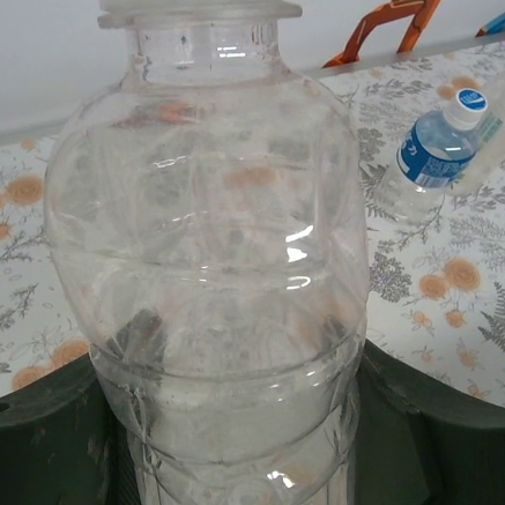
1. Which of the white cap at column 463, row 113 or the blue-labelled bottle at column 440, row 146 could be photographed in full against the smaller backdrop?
the white cap
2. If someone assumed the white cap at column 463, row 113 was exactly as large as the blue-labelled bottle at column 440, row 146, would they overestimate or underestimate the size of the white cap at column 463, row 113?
overestimate
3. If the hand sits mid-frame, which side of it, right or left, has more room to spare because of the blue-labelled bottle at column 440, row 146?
left
